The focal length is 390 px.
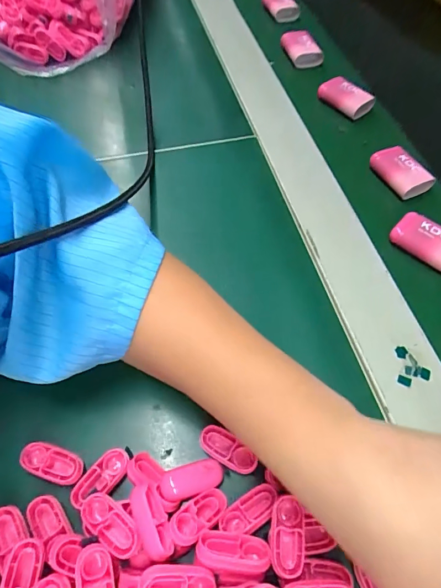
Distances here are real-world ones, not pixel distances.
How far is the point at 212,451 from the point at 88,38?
1.430 ft

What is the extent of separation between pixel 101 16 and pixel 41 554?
47.3 centimetres

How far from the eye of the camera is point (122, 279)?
192 millimetres

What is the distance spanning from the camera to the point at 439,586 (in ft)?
0.449

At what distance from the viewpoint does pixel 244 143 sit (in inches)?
14.47

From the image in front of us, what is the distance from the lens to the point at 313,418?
16.2cm

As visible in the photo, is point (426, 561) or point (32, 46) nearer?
point (426, 561)

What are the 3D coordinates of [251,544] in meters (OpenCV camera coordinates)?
(0.015, 0.119, 0.187)

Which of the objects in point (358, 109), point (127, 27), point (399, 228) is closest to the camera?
point (399, 228)

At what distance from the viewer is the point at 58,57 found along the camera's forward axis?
412 millimetres

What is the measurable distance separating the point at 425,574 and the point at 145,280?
0.162m

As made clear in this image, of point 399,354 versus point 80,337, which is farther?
point 399,354

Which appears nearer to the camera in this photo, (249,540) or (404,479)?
(404,479)

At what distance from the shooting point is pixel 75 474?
208 mm

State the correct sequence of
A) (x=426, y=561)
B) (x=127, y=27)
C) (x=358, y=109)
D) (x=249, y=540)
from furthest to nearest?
(x=127, y=27) → (x=358, y=109) → (x=249, y=540) → (x=426, y=561)

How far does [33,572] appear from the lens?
7.10 inches

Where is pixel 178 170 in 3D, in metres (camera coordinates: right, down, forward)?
(-0.040, -0.118, 0.374)

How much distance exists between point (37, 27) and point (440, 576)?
52.0 centimetres

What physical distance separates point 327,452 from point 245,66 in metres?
0.595

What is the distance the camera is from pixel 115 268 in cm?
19.3

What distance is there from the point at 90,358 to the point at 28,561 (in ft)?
0.313

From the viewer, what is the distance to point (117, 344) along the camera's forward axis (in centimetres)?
19.5

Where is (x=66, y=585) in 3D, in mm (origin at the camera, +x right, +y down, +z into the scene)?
(-70, 131, 176)
